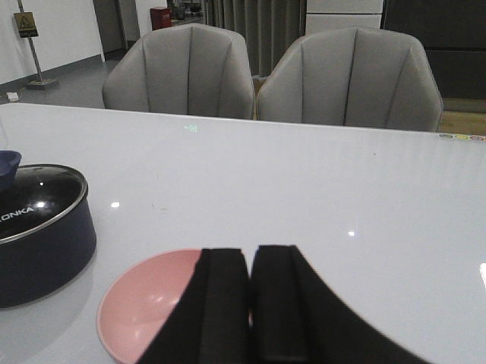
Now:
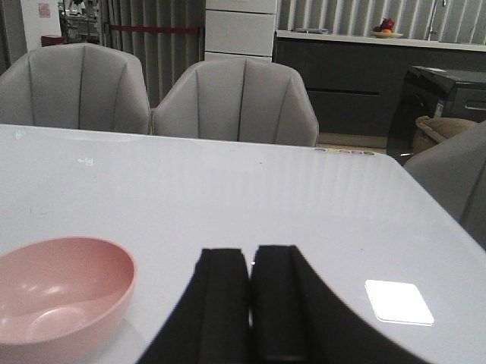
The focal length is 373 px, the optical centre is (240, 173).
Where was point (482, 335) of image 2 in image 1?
out of view
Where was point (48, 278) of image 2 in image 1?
[172, 288]
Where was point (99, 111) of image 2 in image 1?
[205, 92]
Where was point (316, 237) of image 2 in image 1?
[444, 253]
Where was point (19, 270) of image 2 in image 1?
[147, 279]
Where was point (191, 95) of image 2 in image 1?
[296, 72]
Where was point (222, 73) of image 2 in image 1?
[329, 46]
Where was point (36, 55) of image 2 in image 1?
[149, 39]
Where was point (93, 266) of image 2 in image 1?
hidden
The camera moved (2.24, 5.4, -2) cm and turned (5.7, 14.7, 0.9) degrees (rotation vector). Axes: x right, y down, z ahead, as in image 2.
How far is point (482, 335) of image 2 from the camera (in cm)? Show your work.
In image 1: out of view, so can't triangulate
Depth ~ 37.2 cm
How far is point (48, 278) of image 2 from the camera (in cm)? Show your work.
In image 1: (172, 288)
Lens distortion: small
Corrected for the turn = (172, 288) rotated by (-5.7, -14.7, -0.9) degrees = (63, 344)
Shift in y = 344 - 278 = 66 px
Pixels from centre = 344 - 173 = 171 px
Depth = (focal length * move down - pixels from centre * move ahead) / shift = (373 * 5.4 - 171 * (-2)) / 66 = (2014.2 - (-342)) / 66 = 2356.2 / 66 = 35.7 cm
